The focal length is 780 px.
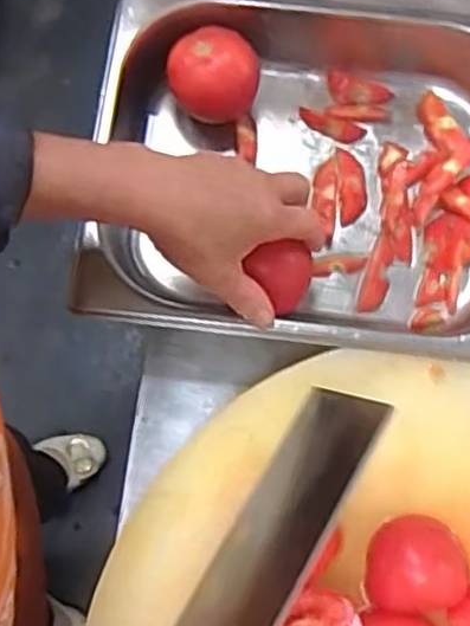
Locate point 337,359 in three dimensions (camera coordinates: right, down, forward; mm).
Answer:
(68, 30, 520)

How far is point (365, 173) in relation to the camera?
620 mm

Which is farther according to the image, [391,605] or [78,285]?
[78,285]

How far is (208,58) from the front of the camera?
0.566 meters

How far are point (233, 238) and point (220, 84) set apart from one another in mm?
159

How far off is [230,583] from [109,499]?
2.873ft

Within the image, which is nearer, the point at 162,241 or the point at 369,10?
the point at 162,241

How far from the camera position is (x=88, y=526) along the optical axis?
1.264m

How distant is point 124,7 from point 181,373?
281 mm

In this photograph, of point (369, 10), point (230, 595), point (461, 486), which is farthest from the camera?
point (369, 10)

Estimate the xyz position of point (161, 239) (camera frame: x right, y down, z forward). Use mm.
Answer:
(-44, -44, 463)

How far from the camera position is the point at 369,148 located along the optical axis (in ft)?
2.047

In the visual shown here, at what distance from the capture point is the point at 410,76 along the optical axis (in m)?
0.634

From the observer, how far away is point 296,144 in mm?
628

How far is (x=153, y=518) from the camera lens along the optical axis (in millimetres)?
495

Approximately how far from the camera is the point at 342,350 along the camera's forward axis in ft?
1.709

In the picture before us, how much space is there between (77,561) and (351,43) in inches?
35.80

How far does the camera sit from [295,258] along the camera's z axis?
54.1 centimetres

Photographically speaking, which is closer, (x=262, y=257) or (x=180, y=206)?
(x=180, y=206)

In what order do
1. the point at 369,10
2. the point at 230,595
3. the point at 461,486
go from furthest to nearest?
the point at 369,10 → the point at 461,486 → the point at 230,595

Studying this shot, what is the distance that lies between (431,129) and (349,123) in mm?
65

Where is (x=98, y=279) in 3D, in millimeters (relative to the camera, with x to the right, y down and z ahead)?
(-92, -23, 524)

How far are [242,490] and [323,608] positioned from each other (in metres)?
0.086
